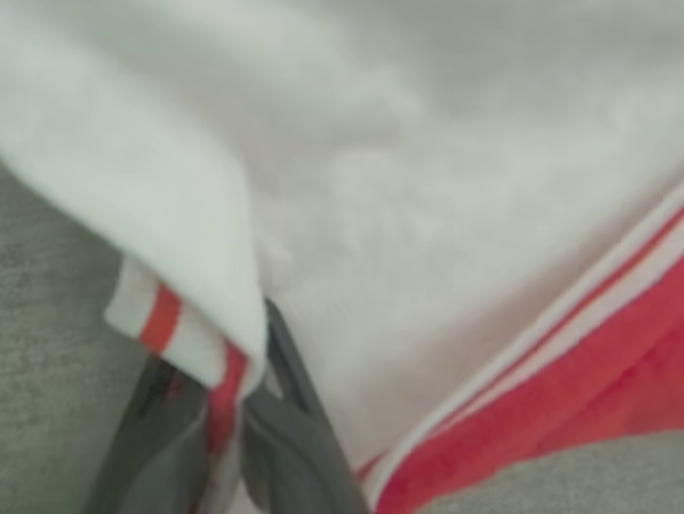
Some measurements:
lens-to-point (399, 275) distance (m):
0.106
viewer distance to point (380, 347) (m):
0.105
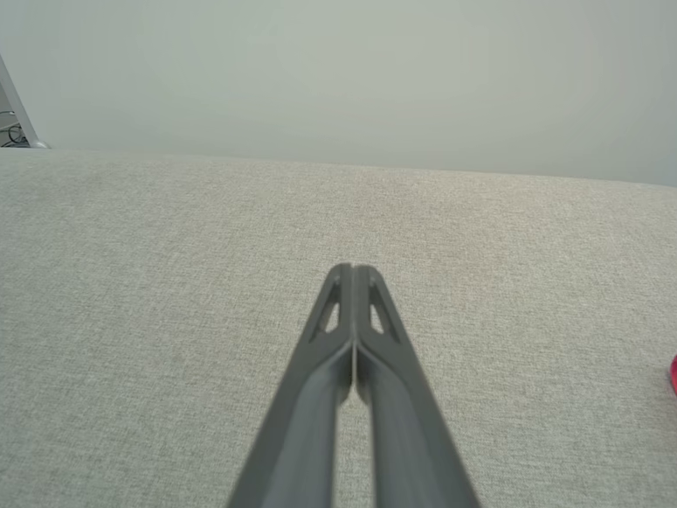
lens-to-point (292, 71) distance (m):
0.630
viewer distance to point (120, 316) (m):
0.290
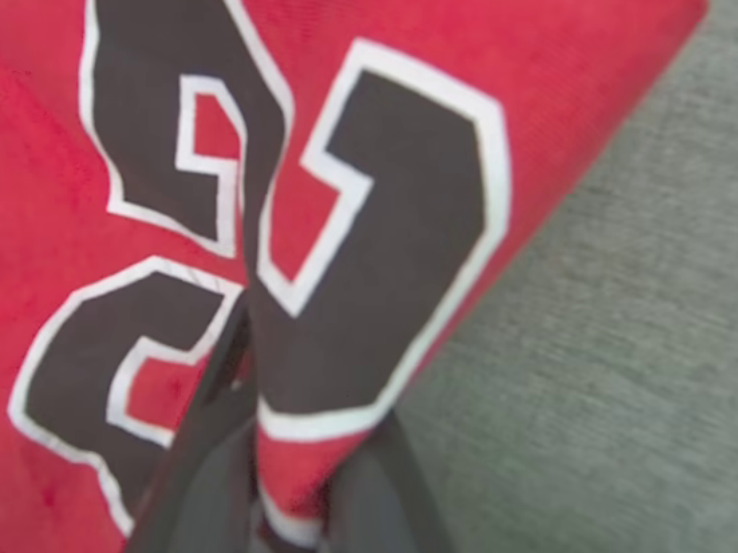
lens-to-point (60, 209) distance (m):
0.132
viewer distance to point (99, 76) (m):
0.120
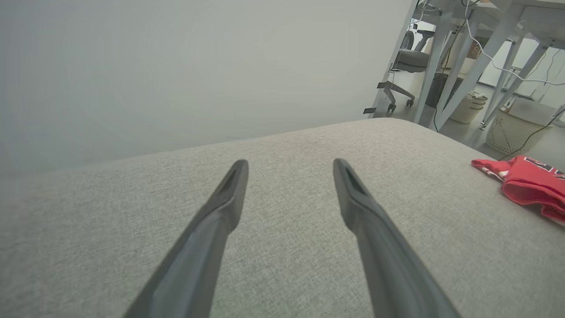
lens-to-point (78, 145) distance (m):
0.392
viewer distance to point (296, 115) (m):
0.623
